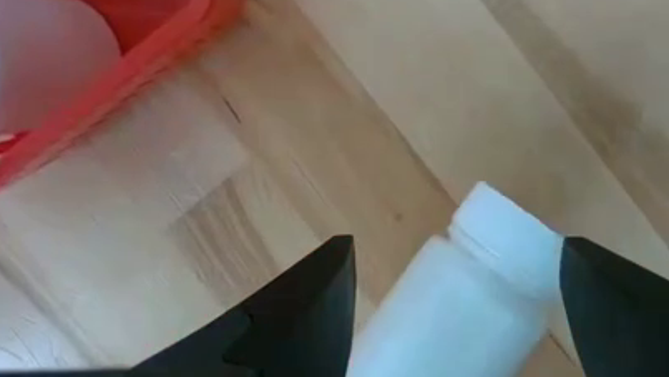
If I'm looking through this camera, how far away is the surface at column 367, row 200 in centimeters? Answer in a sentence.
It's roughly 18.1 centimetres from the lens.
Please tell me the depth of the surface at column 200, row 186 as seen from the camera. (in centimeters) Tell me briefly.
19.4 centimetres from the camera.
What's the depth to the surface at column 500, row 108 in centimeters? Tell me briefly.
Roughly 16.6 centimetres.
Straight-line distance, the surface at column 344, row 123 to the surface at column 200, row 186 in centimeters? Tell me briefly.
Roughly 5.6 centimetres.
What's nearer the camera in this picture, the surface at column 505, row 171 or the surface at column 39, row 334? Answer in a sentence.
The surface at column 505, row 171 is nearer.
